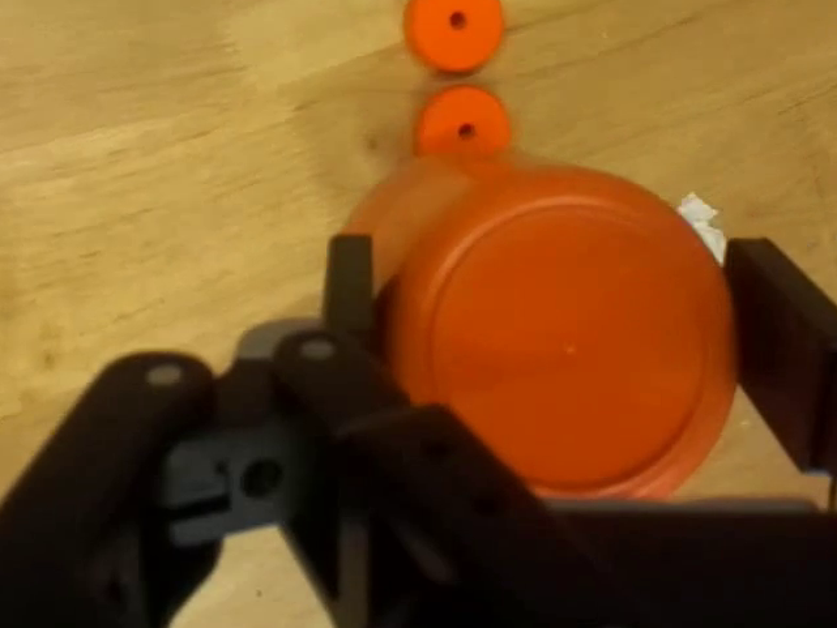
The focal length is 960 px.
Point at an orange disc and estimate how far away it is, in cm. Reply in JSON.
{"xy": [452, 15], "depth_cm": 36.0}
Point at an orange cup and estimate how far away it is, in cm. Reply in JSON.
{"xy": [551, 286], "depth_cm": 15.0}
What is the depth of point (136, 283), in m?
0.348
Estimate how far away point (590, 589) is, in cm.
7.4
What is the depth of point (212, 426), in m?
0.114
